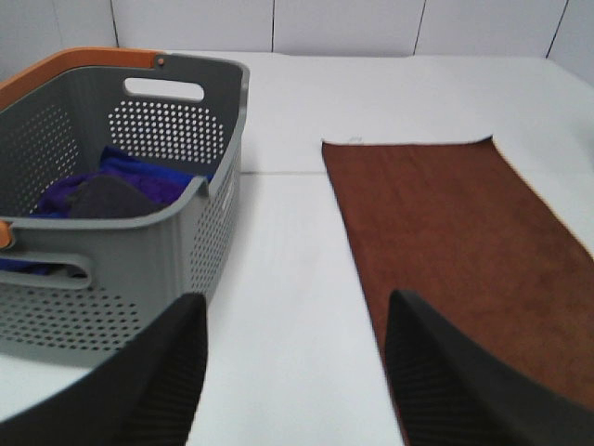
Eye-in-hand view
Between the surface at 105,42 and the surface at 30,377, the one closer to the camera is the surface at 30,377.
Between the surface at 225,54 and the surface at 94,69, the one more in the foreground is the surface at 94,69.
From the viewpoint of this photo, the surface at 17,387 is 17.0 inches away.
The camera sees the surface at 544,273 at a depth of 23.2 inches.
